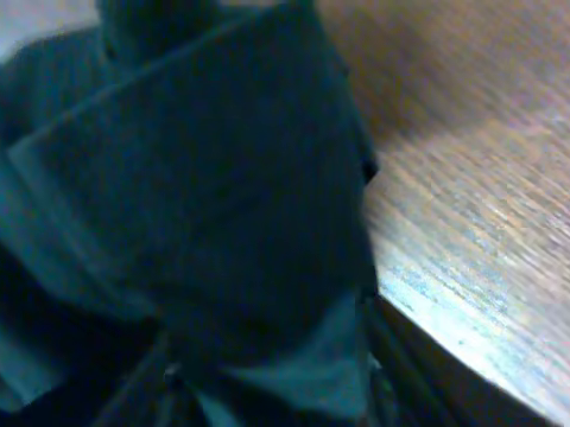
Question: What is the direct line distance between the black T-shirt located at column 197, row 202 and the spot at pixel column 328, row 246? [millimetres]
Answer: 33

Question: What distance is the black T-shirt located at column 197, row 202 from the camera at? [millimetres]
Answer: 85

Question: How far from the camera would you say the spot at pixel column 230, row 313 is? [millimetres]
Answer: 92

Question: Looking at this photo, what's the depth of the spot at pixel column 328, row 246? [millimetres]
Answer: 95

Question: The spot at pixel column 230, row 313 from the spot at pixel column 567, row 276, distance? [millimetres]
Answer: 108

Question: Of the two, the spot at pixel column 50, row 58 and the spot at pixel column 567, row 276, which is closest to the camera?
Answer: spot at pixel column 50, row 58

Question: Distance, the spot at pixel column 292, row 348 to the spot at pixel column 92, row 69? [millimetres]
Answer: 83

